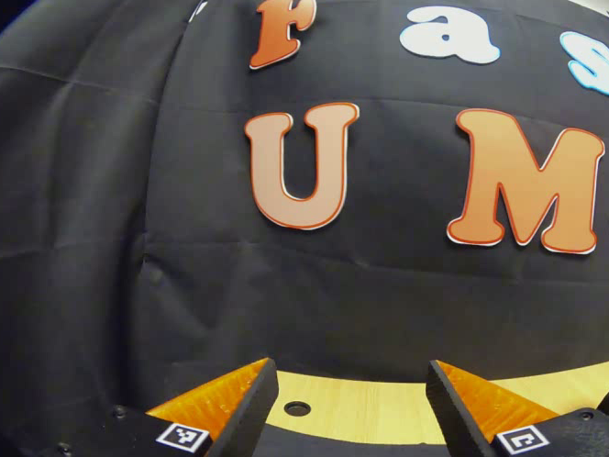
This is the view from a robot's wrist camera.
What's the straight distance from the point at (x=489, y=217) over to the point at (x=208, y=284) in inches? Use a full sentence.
The distance of the point at (x=489, y=217) from the point at (x=208, y=284) is about 29.5 inches.

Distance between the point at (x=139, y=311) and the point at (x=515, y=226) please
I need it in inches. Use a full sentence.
Measured in 3D, the distance from the point at (x=139, y=311) to the point at (x=515, y=226) is 39.4 inches.

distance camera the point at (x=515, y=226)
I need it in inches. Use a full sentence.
The camera sees the point at (x=515, y=226) at a depth of 19.6 inches.

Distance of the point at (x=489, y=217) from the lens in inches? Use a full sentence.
Seen from the camera, the point at (x=489, y=217) lies at a depth of 20.7 inches.

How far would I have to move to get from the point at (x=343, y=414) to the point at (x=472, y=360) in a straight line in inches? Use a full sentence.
From the point at (x=343, y=414) to the point at (x=472, y=360) it is 13.5 inches.

